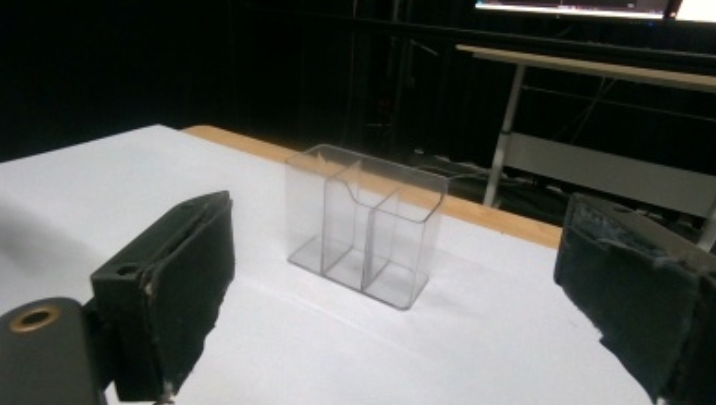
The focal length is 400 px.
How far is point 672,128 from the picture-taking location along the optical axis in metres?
1.595

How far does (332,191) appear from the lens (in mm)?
324

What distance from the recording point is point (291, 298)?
339 mm

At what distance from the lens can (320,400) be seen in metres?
0.257

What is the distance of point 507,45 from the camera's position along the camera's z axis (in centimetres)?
101.2

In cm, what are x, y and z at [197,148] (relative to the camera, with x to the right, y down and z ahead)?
(-24.9, -8.3, 61.7)

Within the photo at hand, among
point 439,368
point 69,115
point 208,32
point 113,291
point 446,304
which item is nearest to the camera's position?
point 113,291

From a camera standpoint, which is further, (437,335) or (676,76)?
(676,76)

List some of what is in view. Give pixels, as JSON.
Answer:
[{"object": "clear acrylic organizer", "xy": [365, 224]}]

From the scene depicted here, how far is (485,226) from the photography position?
51.2 cm

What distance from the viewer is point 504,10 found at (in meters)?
1.481

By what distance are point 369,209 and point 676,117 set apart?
1.804m

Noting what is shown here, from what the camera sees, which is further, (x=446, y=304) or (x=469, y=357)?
(x=446, y=304)

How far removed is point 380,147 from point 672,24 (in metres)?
1.169

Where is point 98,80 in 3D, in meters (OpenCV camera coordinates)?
(-0.788, -0.372, 1.200)

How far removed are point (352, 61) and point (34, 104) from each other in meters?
1.031

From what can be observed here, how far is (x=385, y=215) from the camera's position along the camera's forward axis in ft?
1.005

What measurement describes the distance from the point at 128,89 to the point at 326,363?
4.376 feet
